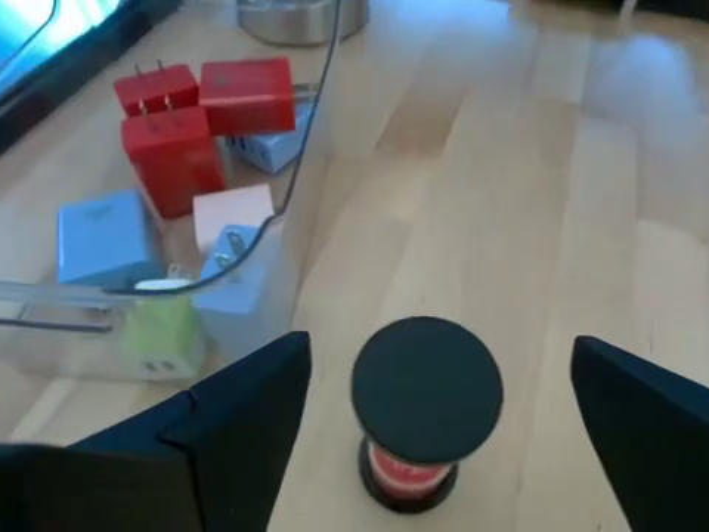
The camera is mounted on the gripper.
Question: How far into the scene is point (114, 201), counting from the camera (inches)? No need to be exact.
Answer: 11

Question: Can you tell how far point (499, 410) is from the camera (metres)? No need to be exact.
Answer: 0.14

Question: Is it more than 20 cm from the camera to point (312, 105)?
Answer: yes

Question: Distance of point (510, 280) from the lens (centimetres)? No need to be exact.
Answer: 28

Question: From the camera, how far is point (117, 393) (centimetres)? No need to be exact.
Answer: 25

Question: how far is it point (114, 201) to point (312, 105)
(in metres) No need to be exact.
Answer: 0.14

